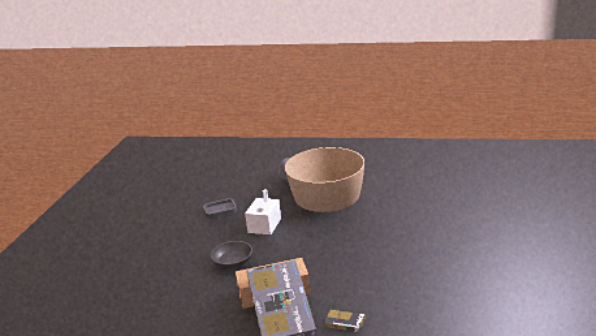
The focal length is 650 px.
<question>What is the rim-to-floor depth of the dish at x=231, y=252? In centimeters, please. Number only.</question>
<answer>1.6</answer>
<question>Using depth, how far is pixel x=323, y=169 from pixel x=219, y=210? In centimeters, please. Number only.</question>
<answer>27.3</answer>
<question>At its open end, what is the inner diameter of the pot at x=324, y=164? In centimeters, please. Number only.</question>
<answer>17.9</answer>
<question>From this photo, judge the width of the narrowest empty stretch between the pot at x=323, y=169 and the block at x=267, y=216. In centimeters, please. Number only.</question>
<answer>5.2</answer>
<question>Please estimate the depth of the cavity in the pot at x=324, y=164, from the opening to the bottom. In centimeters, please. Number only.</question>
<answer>8.0</answer>
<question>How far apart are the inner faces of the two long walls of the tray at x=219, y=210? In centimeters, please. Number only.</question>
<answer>4.5</answer>
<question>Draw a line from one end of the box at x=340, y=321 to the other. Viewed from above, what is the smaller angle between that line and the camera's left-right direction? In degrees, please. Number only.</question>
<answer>21</answer>
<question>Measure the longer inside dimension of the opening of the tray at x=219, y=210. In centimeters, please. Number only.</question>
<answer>6.2</answer>
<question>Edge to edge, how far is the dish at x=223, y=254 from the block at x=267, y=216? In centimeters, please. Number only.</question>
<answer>6.1</answer>
